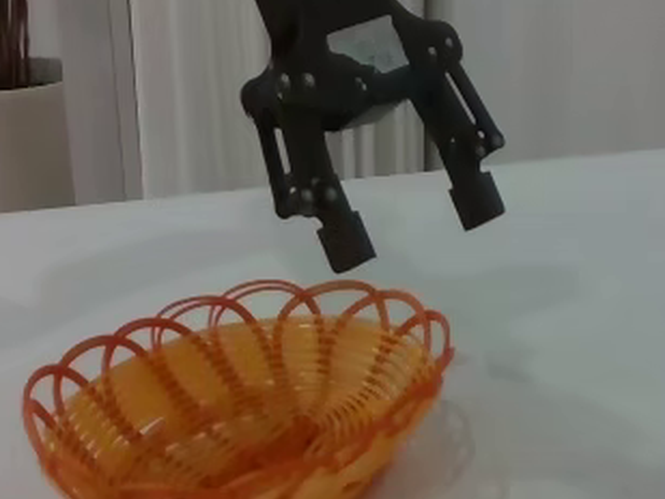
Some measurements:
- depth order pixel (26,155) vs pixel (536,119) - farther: Pixel (26,155)
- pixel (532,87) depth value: 4.4 feet
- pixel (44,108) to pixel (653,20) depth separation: 3.8 feet
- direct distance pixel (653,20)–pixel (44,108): 4.5 feet
